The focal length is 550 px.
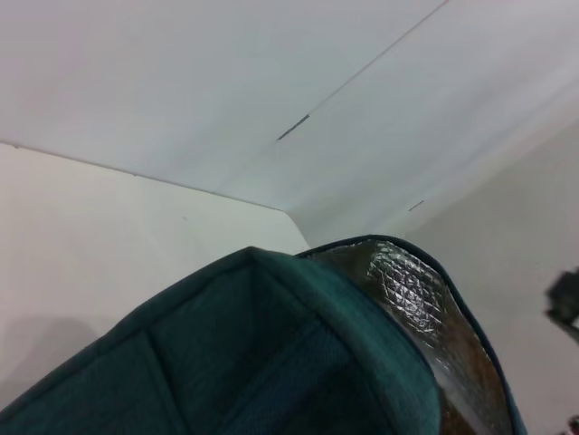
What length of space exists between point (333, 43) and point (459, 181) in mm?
993

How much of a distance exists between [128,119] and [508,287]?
1497mm

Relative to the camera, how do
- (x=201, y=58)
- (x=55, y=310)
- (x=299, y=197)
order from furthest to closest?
(x=299, y=197)
(x=201, y=58)
(x=55, y=310)

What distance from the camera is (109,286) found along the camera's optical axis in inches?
15.67

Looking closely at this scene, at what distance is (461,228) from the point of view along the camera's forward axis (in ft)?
5.70

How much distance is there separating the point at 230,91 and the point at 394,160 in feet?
1.66

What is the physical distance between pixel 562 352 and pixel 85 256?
5.226ft

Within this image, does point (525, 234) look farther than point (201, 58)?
Yes

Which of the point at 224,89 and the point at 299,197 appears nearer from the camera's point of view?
the point at 224,89

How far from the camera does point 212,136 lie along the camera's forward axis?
0.54 m

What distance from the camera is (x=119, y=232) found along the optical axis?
451 millimetres

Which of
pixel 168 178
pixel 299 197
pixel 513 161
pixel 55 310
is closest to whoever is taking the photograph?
pixel 55 310

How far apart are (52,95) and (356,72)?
1.071 feet

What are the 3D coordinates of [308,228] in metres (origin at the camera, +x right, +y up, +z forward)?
(0.047, -0.015, 1.022)

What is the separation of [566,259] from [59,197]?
157.1 cm

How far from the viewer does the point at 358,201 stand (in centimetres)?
104.2

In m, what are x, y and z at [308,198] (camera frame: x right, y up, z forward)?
(0.038, 0.035, 0.865)

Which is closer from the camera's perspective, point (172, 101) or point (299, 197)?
point (172, 101)

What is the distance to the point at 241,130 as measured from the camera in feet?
1.85

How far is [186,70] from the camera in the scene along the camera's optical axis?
0.43 metres

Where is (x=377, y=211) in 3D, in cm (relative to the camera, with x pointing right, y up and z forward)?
(20.5, 1.9, 120.1)

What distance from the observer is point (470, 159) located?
49.46 inches

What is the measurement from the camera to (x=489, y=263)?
1.70 m
